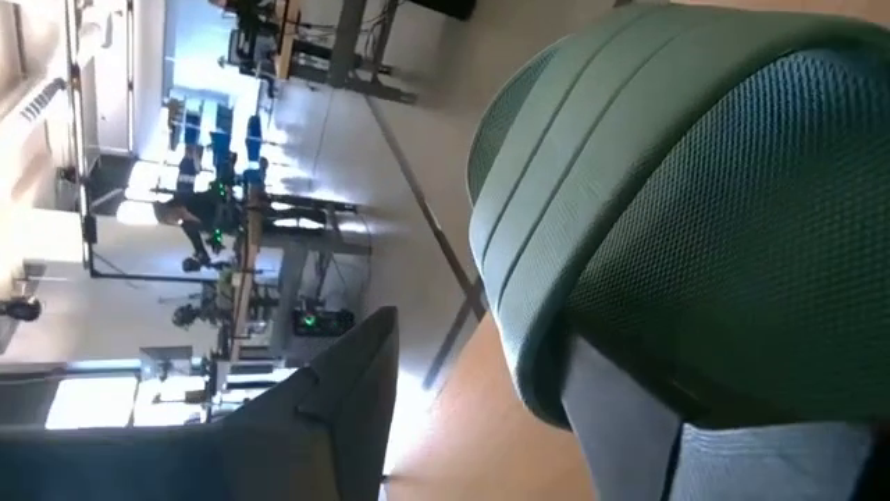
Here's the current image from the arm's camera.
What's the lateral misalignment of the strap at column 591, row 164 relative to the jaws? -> Right by 1.9 centimeters
